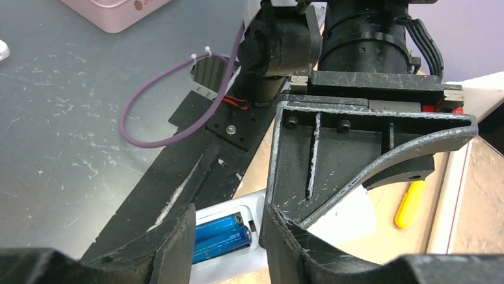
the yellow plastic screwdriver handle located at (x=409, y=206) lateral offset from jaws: right by 24.5 cm
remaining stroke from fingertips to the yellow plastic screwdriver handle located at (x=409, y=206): 13.6 cm
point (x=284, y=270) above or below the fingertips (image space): below
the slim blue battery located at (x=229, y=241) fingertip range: 2.4 cm
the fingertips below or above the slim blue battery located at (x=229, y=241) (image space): above
